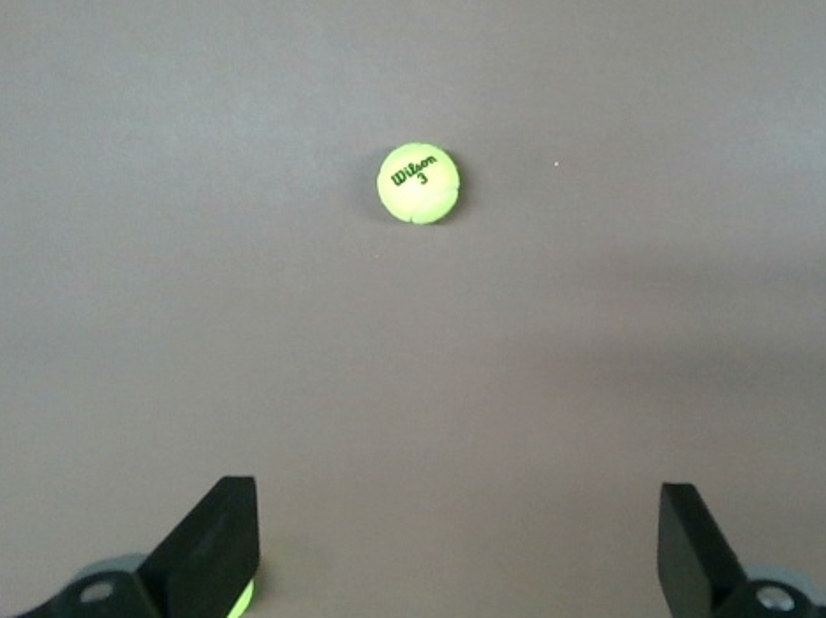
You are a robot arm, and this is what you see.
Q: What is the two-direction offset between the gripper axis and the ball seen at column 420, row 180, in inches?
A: 2.3 inches to the left / 3.7 inches up.
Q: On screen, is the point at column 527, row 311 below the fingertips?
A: No.
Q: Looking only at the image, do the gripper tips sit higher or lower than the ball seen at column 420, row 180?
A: Lower.
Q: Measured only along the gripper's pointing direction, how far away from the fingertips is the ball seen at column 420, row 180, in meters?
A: 0.401 meters.
